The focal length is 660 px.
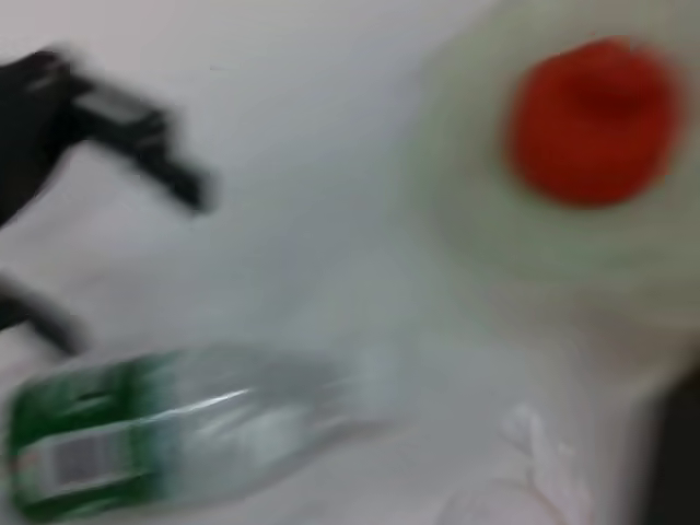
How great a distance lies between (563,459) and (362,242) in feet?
0.47

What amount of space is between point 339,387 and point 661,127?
0.20m

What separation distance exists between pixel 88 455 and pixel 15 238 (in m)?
0.16

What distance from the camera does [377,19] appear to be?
435 mm

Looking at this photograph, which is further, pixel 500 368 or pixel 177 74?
pixel 177 74

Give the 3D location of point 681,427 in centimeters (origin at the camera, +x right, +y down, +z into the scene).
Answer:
(13.8, 6.9, 28.4)

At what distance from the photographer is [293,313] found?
12.96 inches

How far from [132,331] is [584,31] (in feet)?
0.98

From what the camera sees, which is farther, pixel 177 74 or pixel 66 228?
pixel 177 74

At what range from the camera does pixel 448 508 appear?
0.926 feet

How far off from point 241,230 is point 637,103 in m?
0.20

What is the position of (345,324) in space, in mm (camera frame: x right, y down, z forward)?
(-6, 30, 326)

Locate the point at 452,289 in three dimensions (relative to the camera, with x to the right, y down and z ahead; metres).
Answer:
(0.048, 0.013, 0.334)

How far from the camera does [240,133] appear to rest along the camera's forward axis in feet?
1.28

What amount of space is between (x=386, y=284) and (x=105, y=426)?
0.15 metres

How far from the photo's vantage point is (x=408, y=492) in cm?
28.6

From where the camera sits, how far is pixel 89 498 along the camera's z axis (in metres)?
0.25

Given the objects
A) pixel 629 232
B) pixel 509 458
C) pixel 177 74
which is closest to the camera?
pixel 509 458

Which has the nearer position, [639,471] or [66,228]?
[639,471]

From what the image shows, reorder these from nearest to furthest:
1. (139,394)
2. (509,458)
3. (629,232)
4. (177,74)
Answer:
(139,394)
(509,458)
(629,232)
(177,74)

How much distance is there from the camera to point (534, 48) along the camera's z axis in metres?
0.38

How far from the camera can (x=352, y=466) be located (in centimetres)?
29.2

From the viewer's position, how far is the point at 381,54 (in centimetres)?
41.9
